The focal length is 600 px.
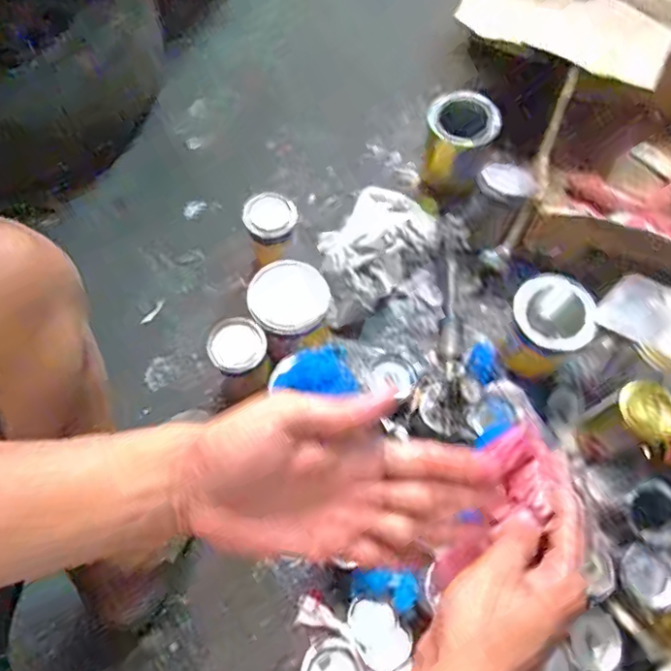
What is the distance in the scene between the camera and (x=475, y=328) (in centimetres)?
90.9

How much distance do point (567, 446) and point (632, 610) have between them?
211 mm

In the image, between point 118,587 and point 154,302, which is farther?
point 154,302

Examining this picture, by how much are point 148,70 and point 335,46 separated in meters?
0.366

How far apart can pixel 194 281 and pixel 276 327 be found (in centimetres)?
22.2

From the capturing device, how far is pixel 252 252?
3.155 ft

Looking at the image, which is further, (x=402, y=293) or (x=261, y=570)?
(x=402, y=293)

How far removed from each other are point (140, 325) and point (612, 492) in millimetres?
715

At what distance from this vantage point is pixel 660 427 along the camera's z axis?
0.733m

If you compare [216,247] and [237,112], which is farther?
[237,112]

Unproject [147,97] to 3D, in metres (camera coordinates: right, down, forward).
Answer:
(-0.320, -0.407, 1.029)

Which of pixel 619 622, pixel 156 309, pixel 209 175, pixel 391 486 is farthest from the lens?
pixel 209 175

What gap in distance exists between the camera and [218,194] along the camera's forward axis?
1.014 m

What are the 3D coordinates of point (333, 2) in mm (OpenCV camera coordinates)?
(-5, -658, 1191)

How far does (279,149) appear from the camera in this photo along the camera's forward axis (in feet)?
3.505

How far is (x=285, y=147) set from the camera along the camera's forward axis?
3.514 ft

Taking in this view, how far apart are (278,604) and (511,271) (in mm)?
597

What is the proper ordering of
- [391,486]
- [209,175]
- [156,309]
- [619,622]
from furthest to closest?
[209,175]
[156,309]
[619,622]
[391,486]

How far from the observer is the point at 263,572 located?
2.551 ft

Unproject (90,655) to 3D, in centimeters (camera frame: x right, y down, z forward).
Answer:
(-29.1, 37.9, 71.6)

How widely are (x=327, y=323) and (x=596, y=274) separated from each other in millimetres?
406

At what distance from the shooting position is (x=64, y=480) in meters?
0.333

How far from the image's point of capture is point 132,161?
1017 mm
